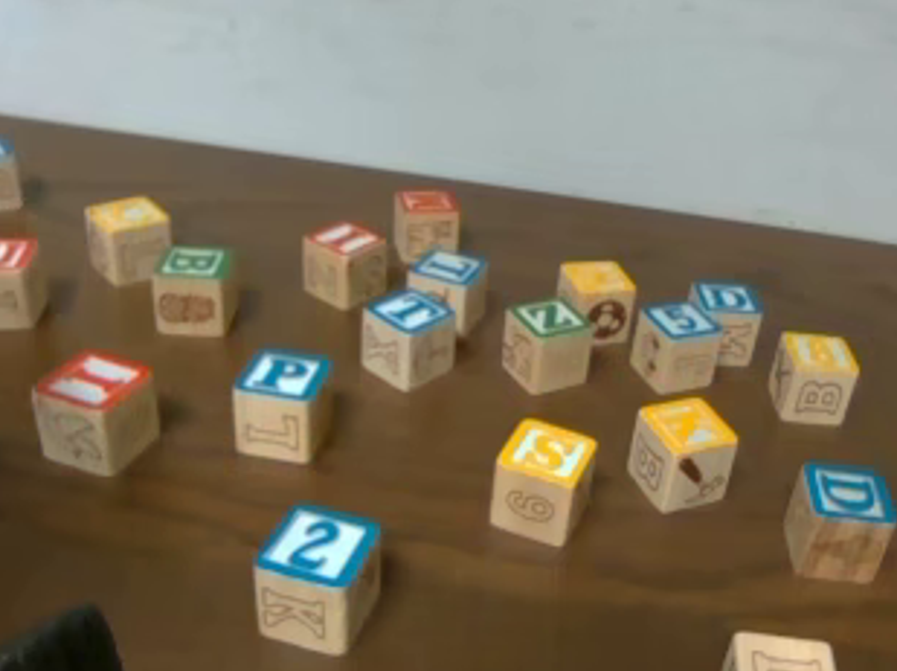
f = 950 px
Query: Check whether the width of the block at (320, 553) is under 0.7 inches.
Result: no
